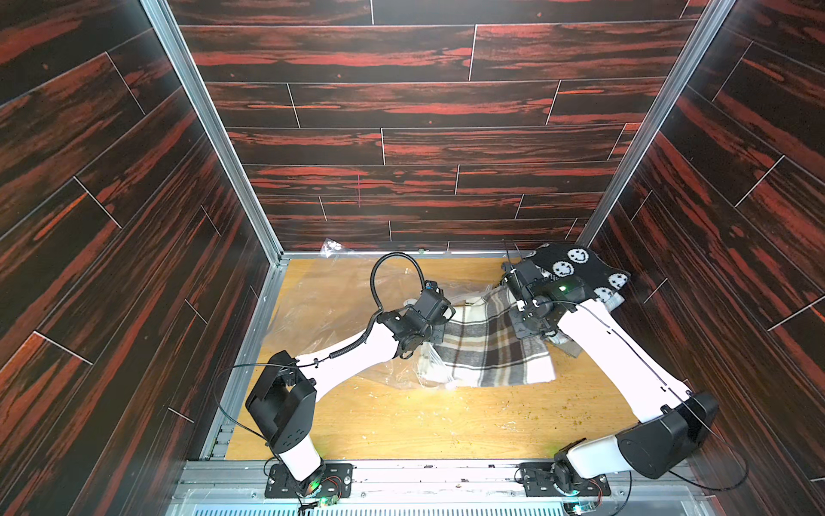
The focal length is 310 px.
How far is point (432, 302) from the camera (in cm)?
63.5
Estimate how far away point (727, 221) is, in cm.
66.4
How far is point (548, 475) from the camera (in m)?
0.752
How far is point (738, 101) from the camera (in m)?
0.643
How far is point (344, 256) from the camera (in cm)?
121.8
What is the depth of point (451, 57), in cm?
73.4
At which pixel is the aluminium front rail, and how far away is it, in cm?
(378, 489), 74.4 cm
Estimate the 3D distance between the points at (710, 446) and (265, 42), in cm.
136.6
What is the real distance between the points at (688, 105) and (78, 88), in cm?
126.2
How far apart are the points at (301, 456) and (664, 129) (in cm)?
117.8
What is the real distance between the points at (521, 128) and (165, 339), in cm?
103.9
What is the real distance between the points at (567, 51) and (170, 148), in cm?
94.2
